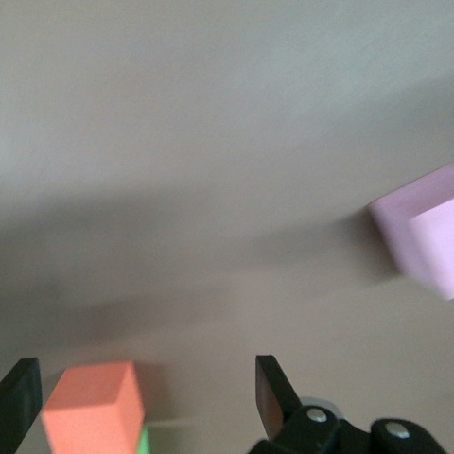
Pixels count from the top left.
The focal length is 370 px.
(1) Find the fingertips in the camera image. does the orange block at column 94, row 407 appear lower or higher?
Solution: Lower.
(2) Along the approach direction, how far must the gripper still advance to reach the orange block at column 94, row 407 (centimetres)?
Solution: 10.0 cm.
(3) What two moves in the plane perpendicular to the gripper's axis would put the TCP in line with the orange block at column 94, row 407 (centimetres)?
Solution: 4.8 cm left, 8.6 cm down.
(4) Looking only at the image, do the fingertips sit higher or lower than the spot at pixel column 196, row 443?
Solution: Higher.
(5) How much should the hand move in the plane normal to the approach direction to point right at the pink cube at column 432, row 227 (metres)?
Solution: 0.171 m right, 0.053 m up.
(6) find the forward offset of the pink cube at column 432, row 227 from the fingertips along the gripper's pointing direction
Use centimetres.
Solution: 6.4 cm.
